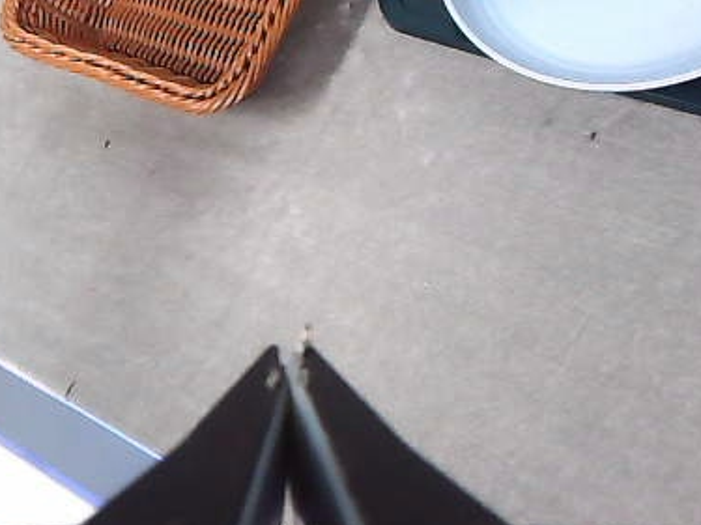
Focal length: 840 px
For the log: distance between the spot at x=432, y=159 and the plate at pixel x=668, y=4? Roughly 144 mm.
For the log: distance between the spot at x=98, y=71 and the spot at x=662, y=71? Roughly 309 mm.
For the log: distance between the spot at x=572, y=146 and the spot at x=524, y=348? Roughly 109 mm.
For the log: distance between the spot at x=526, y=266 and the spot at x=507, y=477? Roughly 104 mm.
